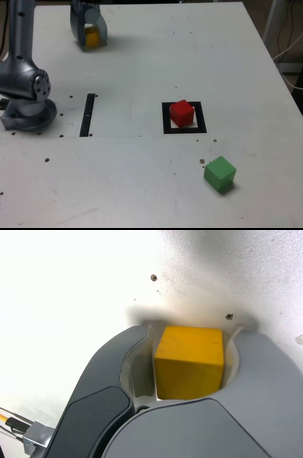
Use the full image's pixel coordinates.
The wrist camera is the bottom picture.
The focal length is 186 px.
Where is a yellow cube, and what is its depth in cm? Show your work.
Pixel: (189, 361)
Endpoints: (155, 362), (223, 362)
Span in the image = 223 − 155 = 68 px
Real span ≈ 3.9 cm
Depth = focal length × real span / span in the image = 186 × 3.9 / 68 = 10.7 cm
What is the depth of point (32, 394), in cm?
27.3
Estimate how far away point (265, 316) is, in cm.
11.9
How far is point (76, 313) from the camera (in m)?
0.161
